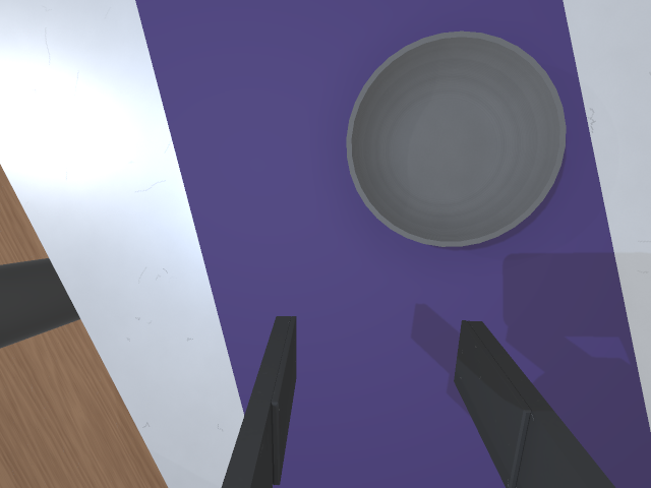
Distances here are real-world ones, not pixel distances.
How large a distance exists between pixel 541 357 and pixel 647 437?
8.0 cm

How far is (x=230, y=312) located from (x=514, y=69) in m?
0.234

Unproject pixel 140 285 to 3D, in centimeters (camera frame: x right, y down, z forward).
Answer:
(-13.7, 3.1, 27.8)

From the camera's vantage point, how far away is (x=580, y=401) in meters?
0.240

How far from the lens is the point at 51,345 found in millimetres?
996

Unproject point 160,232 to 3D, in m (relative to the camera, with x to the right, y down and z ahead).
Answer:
(-0.120, -0.008, 0.272)

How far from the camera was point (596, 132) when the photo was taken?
22.5 cm

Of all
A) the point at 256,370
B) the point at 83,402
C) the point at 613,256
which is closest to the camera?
the point at 613,256

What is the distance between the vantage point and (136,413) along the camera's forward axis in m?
0.288

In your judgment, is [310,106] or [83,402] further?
[83,402]

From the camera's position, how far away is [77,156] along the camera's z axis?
276mm

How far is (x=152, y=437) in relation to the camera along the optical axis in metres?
0.288

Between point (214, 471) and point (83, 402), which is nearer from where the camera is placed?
point (214, 471)

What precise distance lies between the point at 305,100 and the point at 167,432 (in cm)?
26.4

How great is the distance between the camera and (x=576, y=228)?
9.10 inches

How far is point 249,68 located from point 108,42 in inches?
4.19

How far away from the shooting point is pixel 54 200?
28.2cm
